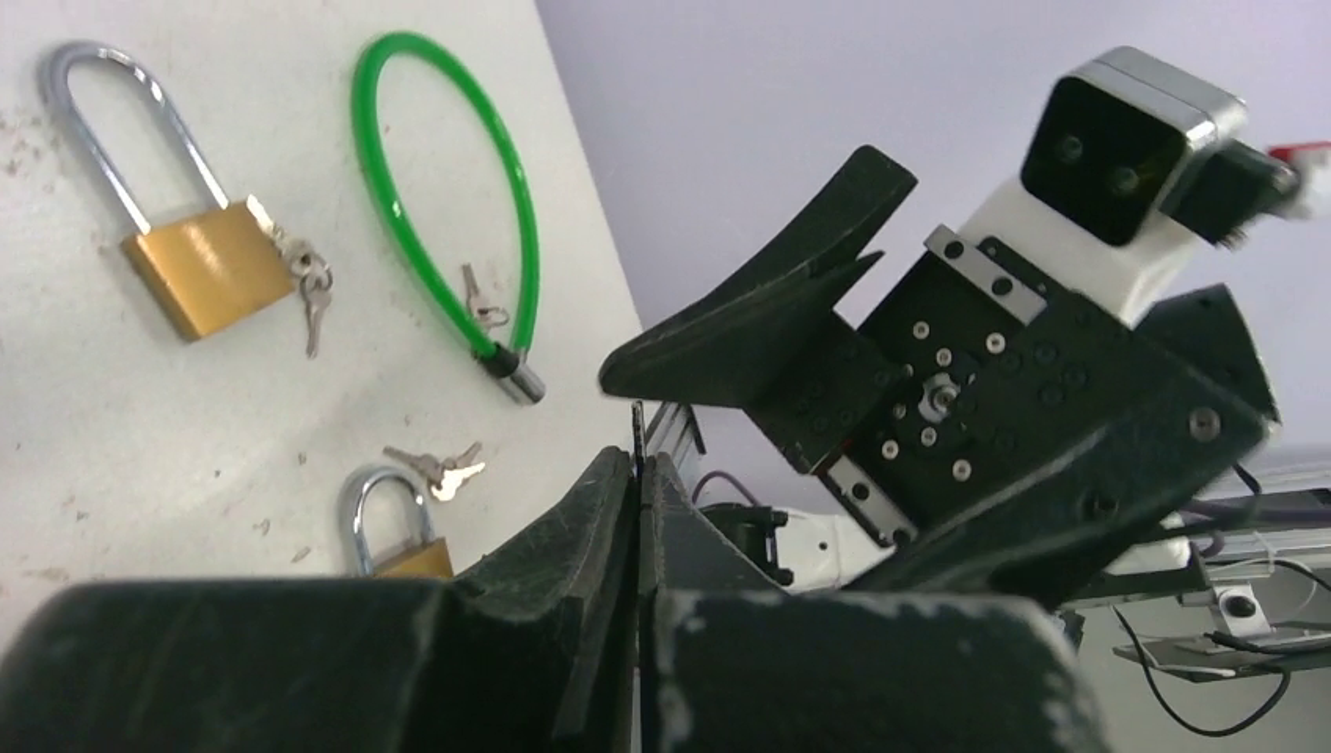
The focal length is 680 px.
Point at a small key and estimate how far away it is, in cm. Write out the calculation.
Location: (316, 283)
Edges: (315, 275), (315, 356)
Size in pixels = 356 − 275 = 81 px
True size ≈ 4.3 cm
Distance = focal length × true size / size in pixels = 680 × 4.3 / 81 = 36.1 cm
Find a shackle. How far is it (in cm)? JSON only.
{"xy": [80, 50], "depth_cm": 26.0}
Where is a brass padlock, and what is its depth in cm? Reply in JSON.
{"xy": [209, 265], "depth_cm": 28.1}
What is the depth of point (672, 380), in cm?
20.6
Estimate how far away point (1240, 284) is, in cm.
73.3
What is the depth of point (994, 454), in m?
0.20
